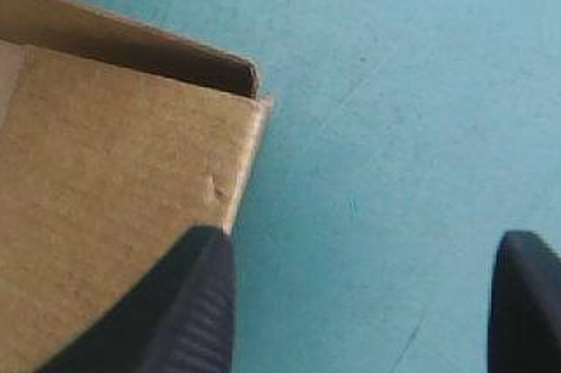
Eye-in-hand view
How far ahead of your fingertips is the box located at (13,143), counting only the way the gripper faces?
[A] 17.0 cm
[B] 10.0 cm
A

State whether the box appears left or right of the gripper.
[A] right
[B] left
B

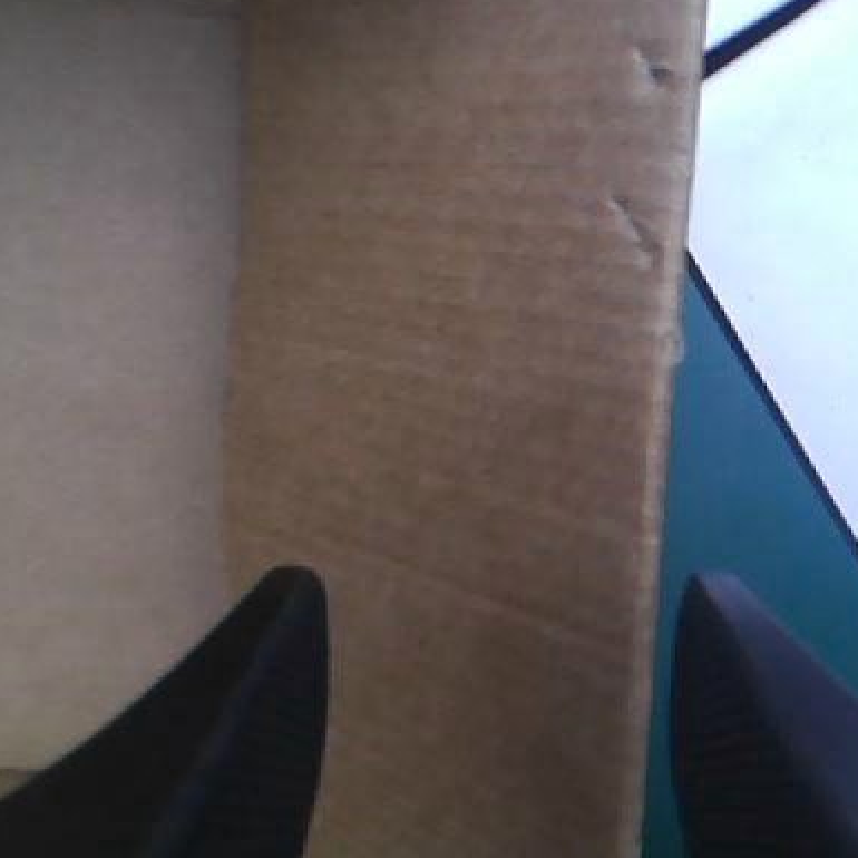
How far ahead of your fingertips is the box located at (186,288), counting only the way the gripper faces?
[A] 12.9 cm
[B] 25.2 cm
A

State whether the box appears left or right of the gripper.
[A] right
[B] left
B

